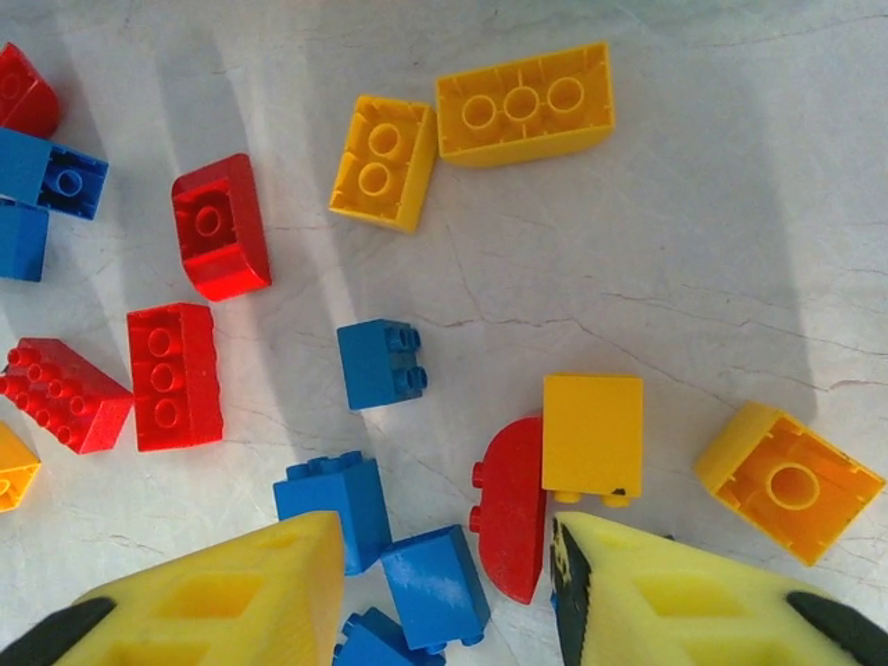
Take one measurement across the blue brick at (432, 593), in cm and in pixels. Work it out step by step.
Actual size ≈ 3.4 cm
Edges: (396, 605), (479, 579)
Size in the image = √((479 − 396)² + (605 − 579)²) = 87 px
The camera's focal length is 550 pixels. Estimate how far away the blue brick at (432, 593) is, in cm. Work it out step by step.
Distance from the camera = focal length × actual size ÷ size in the image = 550 × 3.4 ÷ 87 = 21.5 cm
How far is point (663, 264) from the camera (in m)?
0.203
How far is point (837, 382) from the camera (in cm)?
18.5
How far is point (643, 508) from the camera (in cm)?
20.2
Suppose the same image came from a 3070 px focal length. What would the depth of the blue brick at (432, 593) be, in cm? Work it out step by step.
Distance from the camera = focal length × actual size ÷ size in the image = 3070 × 3.4 ÷ 87 = 120.0 cm
